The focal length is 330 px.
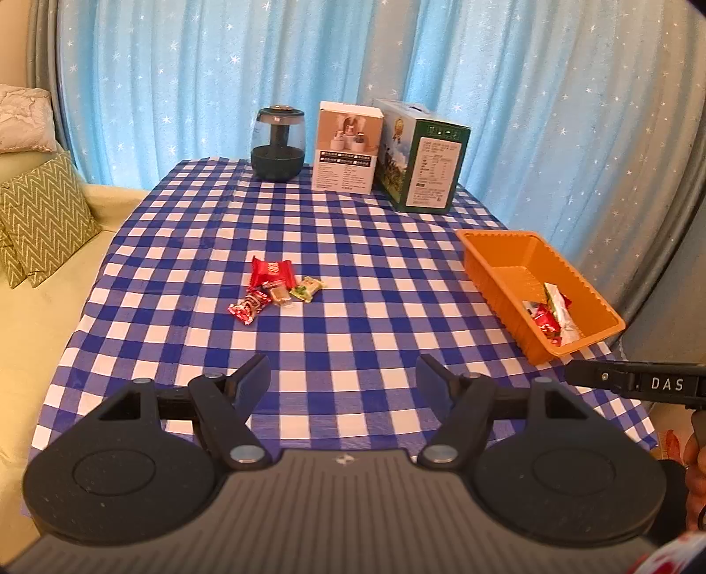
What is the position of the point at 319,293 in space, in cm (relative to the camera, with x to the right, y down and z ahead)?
(-3.4, 1.8, 44.1)

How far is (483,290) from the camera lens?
18.75 inches

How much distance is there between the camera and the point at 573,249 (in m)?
1.052

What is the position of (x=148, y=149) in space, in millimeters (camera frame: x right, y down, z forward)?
(-720, -477, 988)

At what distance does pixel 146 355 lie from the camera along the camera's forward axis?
0.314 meters

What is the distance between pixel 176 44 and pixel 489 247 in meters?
1.046

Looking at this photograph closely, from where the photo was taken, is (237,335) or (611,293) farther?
(611,293)

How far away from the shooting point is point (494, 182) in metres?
0.940

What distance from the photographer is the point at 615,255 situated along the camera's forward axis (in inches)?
37.95

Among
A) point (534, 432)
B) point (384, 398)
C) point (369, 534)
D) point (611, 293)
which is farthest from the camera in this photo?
point (611, 293)

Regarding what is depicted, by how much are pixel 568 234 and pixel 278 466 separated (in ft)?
4.168

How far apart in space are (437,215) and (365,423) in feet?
1.637

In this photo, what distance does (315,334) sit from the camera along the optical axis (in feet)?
1.258

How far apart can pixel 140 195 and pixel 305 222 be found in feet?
2.605

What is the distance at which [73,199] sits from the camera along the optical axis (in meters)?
0.860

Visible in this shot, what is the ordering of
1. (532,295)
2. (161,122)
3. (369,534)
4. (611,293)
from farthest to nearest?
(611,293)
(161,122)
(532,295)
(369,534)

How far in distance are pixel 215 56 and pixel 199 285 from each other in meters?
0.795

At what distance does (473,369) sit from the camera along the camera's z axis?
370 mm

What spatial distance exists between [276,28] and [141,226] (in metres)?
0.668

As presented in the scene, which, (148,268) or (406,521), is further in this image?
(148,268)

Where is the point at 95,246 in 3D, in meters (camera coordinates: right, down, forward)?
(-0.881, -0.117, 0.925)

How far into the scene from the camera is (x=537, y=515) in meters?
0.038

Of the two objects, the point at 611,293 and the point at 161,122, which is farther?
the point at 611,293
